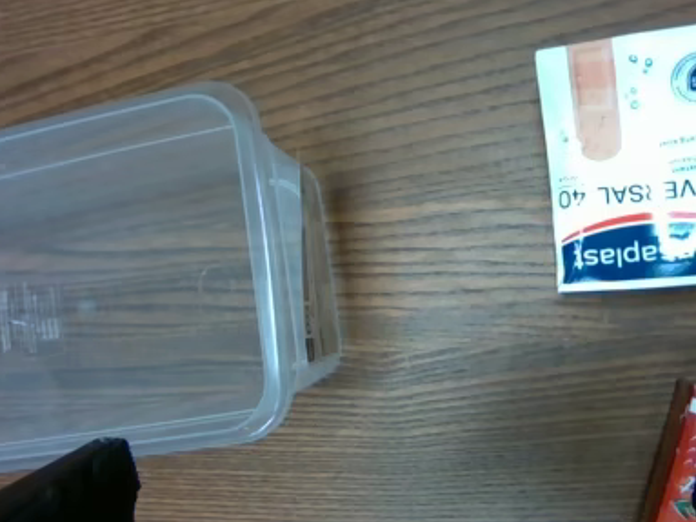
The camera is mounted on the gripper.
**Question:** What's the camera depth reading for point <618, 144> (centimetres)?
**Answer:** 23.4

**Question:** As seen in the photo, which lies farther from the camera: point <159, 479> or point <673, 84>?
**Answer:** point <159, 479>

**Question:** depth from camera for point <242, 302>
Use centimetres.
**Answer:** 32.4

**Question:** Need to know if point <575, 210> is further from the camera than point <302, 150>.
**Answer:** no

